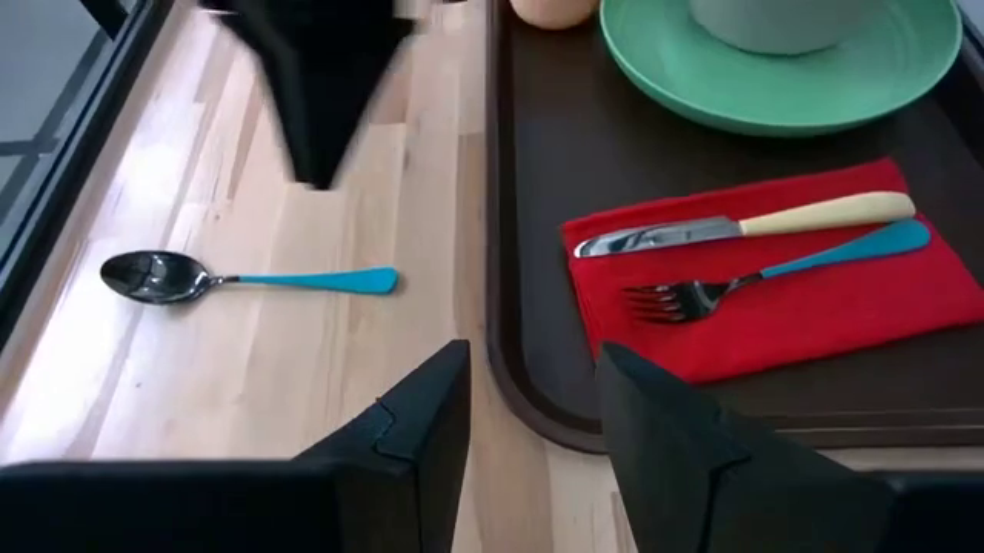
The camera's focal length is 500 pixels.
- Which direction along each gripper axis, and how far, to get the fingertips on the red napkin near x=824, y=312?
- Right: 18.1 centimeters, down: 6.0 centimeters, forward: 16.8 centimeters
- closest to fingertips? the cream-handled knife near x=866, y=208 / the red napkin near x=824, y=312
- The red napkin
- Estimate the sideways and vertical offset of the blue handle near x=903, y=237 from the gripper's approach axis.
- Right: 24.2 centimeters, down: 2.3 centimeters
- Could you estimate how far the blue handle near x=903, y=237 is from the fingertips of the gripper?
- Around 31.6 centimeters
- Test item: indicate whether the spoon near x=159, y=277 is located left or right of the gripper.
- Left
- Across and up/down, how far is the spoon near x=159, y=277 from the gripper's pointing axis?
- Left: 24.0 centimeters, down: 5.6 centimeters
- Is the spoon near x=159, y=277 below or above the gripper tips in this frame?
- Above
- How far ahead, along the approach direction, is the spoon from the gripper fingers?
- Around 21.9 centimeters
